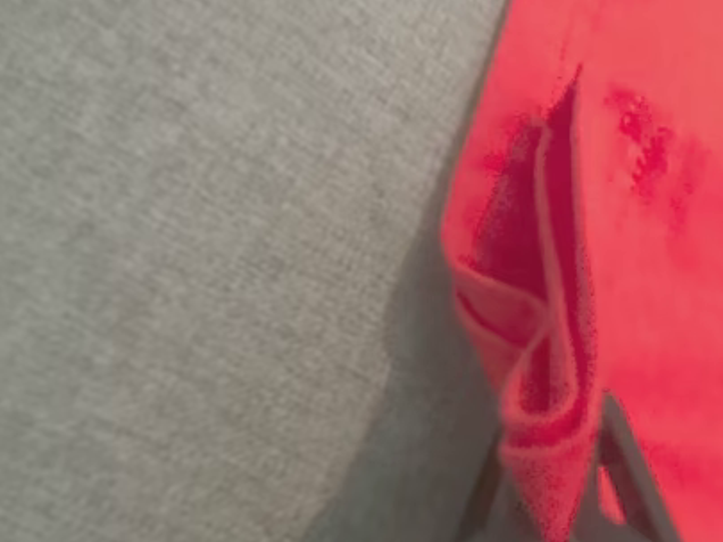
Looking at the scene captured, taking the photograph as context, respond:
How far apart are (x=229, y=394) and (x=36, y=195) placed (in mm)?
33

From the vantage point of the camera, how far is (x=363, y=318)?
0.126m

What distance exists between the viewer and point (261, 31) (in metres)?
0.137

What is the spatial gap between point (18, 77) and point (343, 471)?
6.4cm

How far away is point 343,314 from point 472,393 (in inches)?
0.85

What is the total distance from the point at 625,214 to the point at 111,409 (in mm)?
81

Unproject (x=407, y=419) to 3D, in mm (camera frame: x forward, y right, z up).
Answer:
(123, 6, -21)

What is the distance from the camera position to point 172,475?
112 mm

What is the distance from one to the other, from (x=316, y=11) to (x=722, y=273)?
0.079m

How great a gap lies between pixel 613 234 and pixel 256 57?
0.060m

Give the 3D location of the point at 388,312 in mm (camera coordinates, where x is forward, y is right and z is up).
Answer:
(128, 4, -6)

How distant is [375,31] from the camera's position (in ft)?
0.479

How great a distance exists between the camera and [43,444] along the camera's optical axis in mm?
108

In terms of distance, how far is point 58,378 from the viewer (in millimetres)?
111

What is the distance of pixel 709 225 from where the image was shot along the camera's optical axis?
14.9cm

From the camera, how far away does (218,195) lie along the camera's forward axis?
0.411ft

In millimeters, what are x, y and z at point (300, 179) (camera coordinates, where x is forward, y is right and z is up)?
(131, -8, 13)

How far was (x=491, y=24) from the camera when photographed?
0.157 metres
